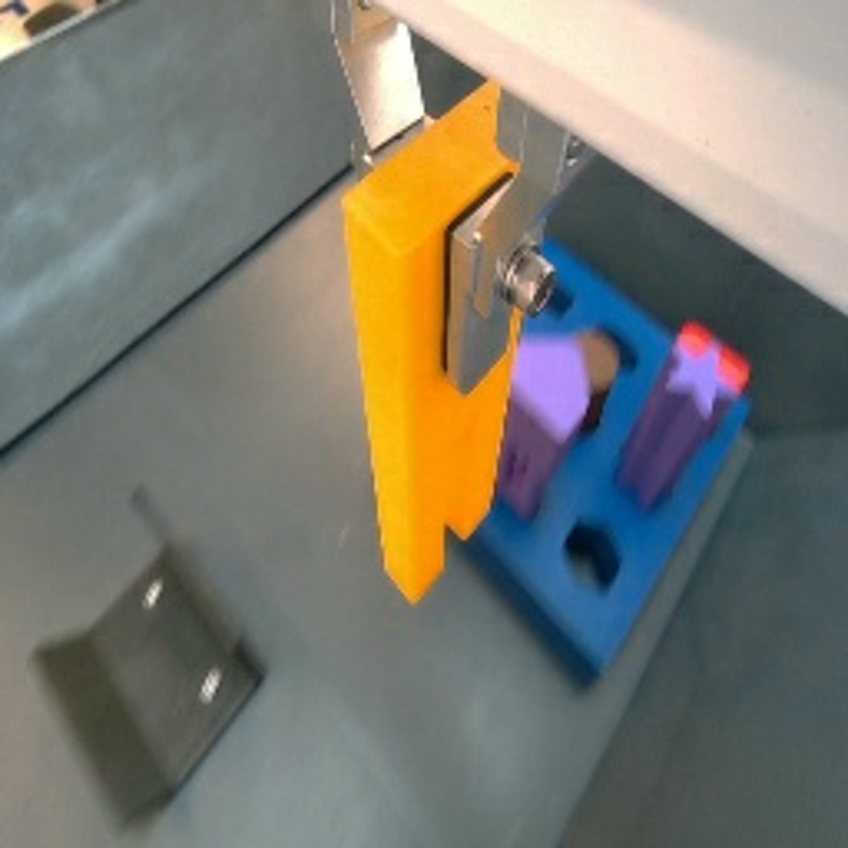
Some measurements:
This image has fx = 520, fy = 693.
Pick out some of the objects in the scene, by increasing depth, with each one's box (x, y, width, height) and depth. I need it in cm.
purple block: [497, 338, 93, 182], 31.8 cm
purple block: [616, 341, 123, 169], 31.8 cm
blue shape sorter board: [470, 245, 279, 431], 35.7 cm
black metal bracket: [33, 547, 229, 275], 37.8 cm

